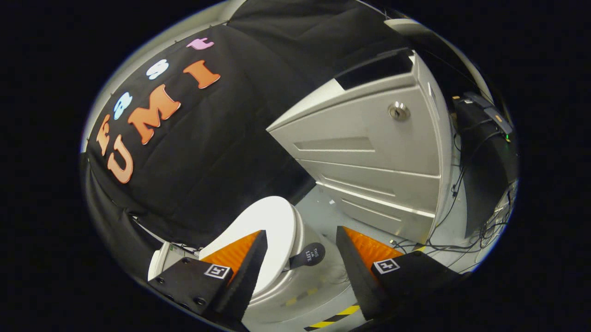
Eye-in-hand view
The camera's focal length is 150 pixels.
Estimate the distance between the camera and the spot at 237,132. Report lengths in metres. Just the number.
0.895

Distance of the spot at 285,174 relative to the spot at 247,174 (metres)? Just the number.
0.286

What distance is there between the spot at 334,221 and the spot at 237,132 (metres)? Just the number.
0.867

